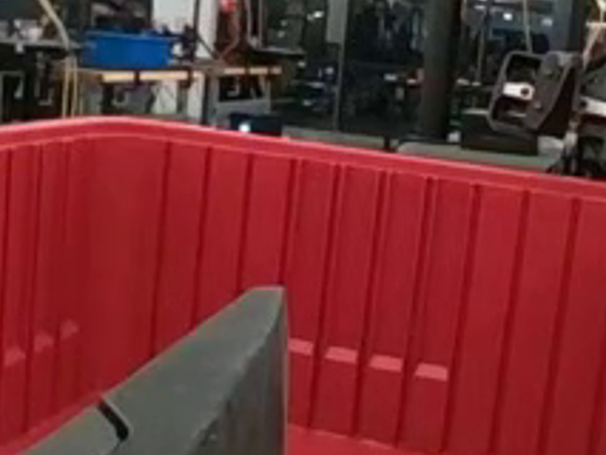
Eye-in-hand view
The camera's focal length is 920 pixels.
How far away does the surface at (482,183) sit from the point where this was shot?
The depth is 61.4 cm.

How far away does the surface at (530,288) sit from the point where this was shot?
The depth is 60.6 cm.

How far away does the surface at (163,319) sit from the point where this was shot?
The depth is 69.6 cm.

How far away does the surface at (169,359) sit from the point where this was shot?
The depth is 8.5 cm.

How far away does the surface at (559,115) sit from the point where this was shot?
The depth is 60.5 cm.

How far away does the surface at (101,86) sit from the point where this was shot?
The depth is 502.6 cm.

